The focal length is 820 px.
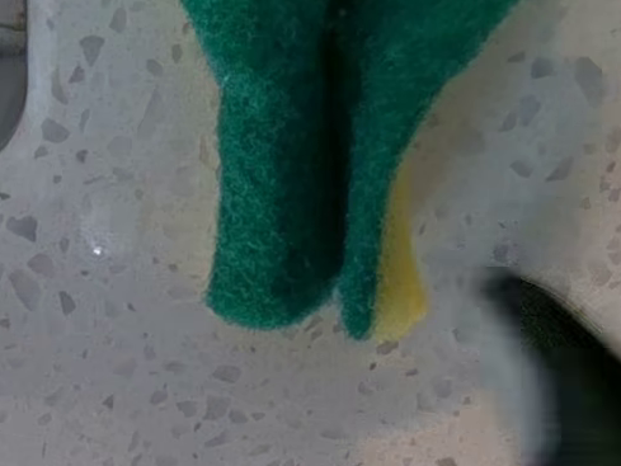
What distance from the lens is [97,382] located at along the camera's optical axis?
13.0 centimetres

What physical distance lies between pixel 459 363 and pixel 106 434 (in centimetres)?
6.0

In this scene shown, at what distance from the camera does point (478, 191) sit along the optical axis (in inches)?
5.36

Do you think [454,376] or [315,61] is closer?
[315,61]

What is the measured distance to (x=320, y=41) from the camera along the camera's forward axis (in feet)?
0.350

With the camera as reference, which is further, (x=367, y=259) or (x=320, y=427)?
(x=320, y=427)

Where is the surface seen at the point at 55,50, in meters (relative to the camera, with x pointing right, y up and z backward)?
(-0.037, 0.027, -0.117)

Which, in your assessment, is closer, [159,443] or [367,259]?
[367,259]

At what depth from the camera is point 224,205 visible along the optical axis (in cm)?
10.9

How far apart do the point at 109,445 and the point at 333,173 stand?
6.1 centimetres

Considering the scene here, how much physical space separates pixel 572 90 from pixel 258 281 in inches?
2.28

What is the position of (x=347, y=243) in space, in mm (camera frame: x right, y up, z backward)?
(4, -1, -110)

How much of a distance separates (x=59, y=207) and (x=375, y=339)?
56 millimetres

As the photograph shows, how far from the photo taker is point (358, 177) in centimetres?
10.7

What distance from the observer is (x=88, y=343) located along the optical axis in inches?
5.05

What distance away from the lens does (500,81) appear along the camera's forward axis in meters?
0.133

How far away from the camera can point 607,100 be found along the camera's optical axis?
0.137m

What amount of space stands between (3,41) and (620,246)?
0.246 meters

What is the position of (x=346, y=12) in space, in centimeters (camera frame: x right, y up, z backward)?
(0.3, 2.7, -10.7)

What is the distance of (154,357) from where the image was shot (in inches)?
5.17
